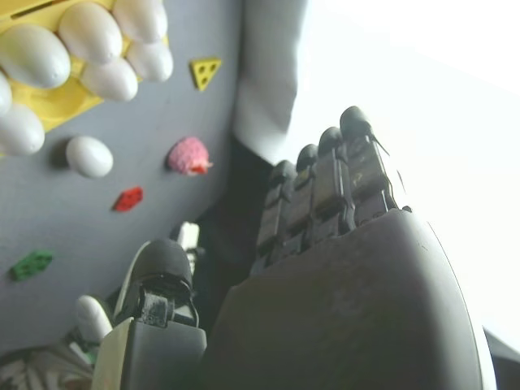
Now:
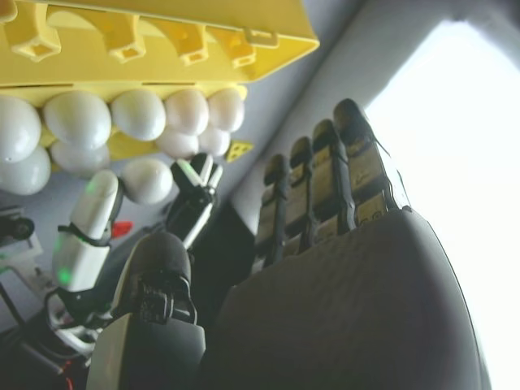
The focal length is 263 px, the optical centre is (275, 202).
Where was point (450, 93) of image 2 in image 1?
out of view
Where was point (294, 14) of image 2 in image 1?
out of view
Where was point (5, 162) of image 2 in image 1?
out of view
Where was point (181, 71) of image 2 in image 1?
out of view
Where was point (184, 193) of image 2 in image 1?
moved
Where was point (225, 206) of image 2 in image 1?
[231, 142]
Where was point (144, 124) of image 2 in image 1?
[41, 67]
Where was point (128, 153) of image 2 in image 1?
[69, 113]
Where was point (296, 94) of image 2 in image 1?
out of view
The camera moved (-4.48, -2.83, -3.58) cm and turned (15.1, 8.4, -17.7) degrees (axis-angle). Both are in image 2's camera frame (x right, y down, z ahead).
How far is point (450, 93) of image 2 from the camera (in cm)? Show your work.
In image 1: out of view, so can't triangulate
Depth ~ 28.0 cm
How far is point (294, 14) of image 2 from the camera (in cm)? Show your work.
In image 1: out of view, so can't triangulate
Depth ~ 17.7 cm
